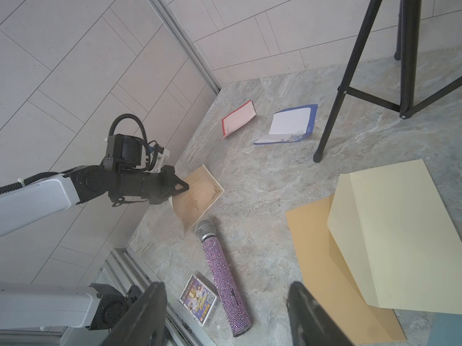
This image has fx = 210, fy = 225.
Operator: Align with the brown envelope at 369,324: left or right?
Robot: Looks like right.
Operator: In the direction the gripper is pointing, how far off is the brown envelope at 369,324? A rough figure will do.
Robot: 12 centimeters ahead.
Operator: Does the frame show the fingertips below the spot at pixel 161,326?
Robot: No.
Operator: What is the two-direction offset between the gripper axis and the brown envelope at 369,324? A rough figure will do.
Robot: Move the gripper 21 centimeters to the right and 23 centimeters down.
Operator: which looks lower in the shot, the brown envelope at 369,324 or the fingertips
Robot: In the shot, the brown envelope at 369,324 appears lower than the fingertips.
